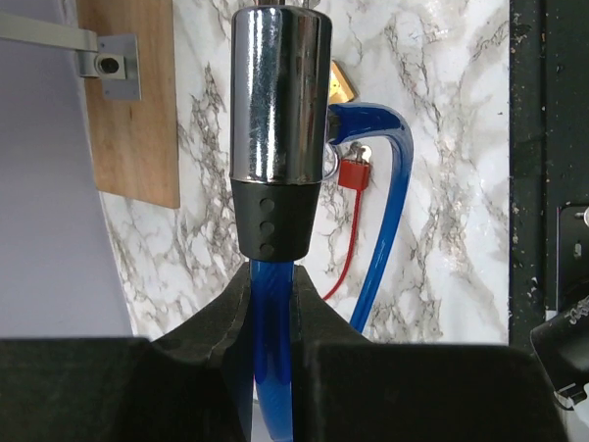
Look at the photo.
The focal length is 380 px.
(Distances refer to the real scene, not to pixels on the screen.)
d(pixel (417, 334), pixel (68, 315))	24.9 in
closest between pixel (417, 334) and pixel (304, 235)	Pixel (304, 235)
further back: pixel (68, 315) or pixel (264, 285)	Pixel (68, 315)
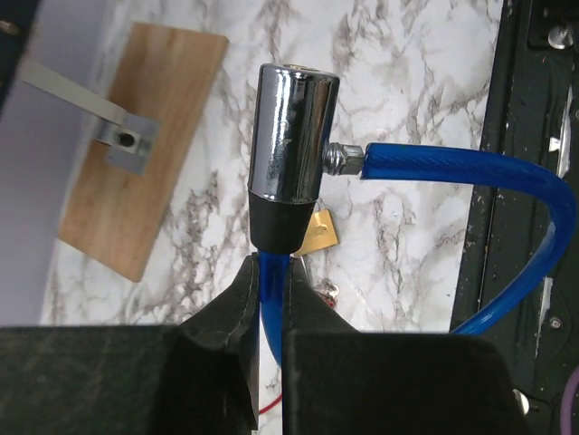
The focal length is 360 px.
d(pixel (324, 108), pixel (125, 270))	23.5 in
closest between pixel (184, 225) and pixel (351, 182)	Pixel (351, 182)
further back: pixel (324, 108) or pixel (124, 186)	Pixel (124, 186)
